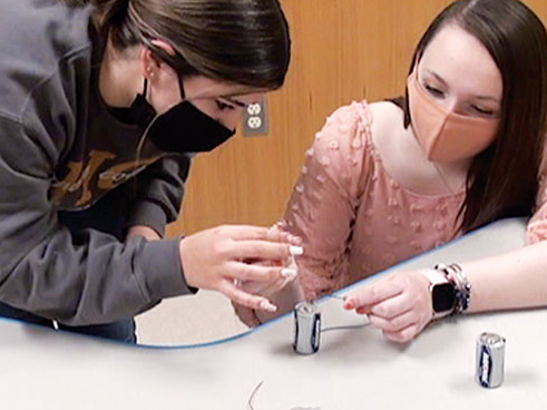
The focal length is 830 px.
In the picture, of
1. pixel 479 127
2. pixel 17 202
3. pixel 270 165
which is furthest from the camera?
pixel 270 165

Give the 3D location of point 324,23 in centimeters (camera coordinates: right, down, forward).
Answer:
(15, -53, 243)

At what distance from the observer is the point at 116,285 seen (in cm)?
102

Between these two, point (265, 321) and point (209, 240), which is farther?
point (265, 321)

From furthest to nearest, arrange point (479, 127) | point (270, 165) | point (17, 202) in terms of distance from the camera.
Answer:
point (270, 165)
point (479, 127)
point (17, 202)

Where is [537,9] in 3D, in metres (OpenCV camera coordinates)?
(0.79, -0.59, 2.51)

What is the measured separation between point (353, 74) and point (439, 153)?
4.22 ft

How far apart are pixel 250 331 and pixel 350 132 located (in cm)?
42

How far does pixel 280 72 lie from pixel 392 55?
153cm

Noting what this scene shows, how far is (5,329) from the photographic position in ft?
3.57

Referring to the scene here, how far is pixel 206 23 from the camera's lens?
3.22 feet

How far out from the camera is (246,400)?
969 mm

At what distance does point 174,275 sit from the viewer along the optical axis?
1017 mm

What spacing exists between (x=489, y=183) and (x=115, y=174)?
22.5 inches

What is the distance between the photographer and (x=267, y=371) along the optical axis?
1.02 metres

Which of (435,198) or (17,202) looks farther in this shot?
(435,198)

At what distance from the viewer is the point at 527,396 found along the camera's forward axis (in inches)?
38.2

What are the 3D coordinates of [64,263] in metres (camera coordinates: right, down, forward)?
(-0.26, 0.07, 1.02)

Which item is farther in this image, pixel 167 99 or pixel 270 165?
pixel 270 165

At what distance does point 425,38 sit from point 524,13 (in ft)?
0.49

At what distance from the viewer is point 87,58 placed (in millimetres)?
1016

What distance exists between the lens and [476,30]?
45.9 inches

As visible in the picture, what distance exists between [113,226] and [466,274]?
24.3 inches
